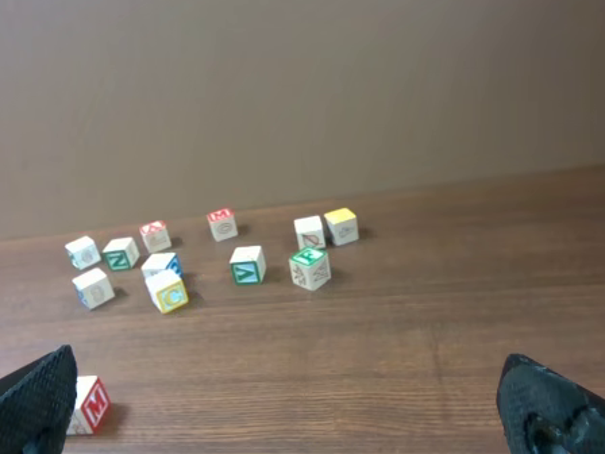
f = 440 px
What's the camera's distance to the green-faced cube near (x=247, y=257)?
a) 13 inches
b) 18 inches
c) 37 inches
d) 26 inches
b
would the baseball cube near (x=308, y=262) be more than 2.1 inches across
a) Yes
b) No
b
